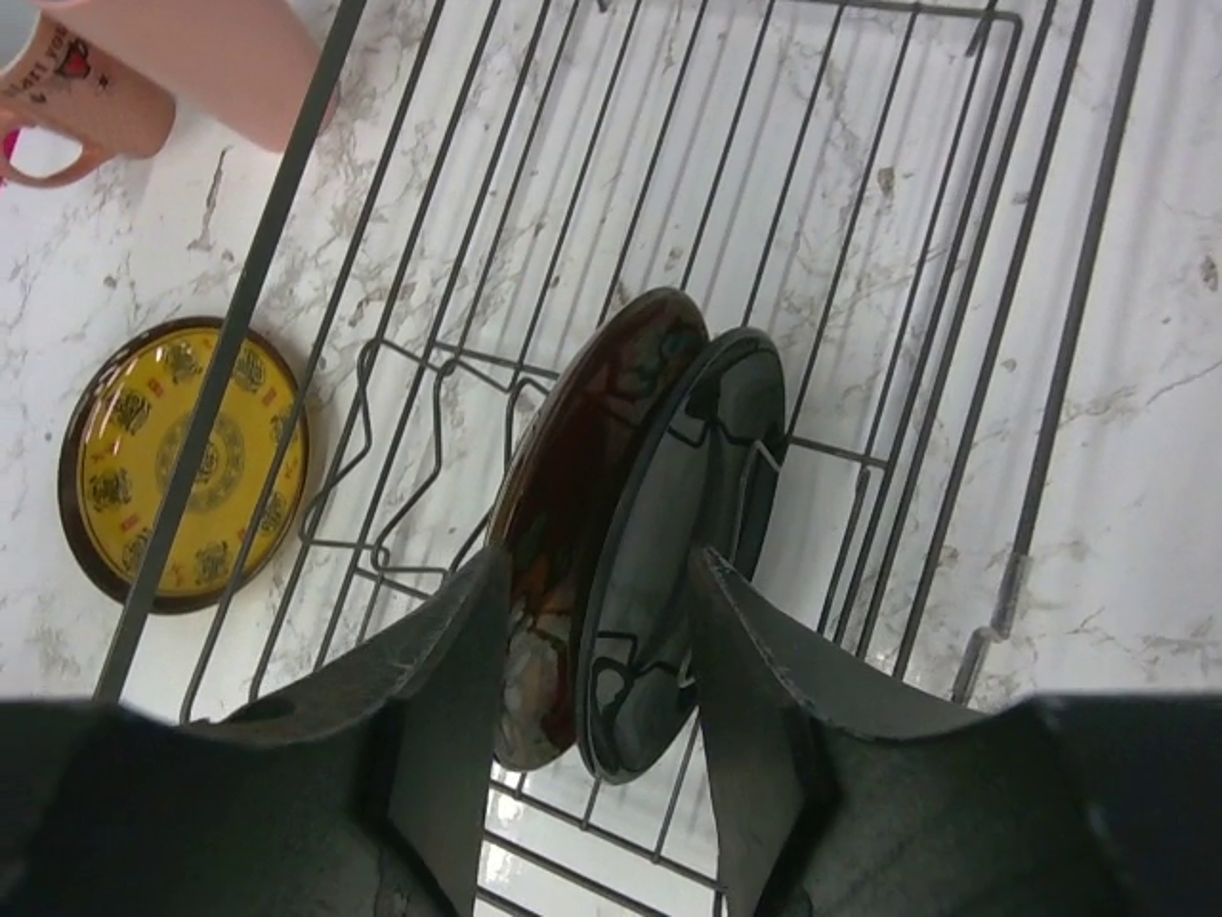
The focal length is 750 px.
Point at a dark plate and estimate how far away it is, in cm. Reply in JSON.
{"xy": [701, 486], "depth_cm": 22.9}
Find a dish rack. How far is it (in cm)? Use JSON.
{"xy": [791, 161], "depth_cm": 33.5}
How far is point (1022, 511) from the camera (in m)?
0.292
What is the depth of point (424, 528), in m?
0.353
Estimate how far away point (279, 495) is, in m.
0.366
